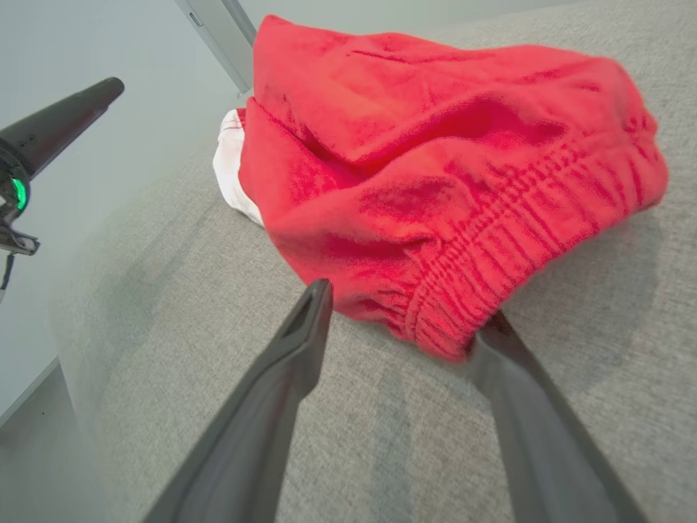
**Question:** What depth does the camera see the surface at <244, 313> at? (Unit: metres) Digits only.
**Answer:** 0.202

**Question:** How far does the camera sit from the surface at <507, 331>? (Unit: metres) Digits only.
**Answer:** 0.084

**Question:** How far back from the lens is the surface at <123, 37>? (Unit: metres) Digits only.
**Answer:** 0.881

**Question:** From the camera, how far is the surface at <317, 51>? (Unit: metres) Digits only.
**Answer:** 0.190

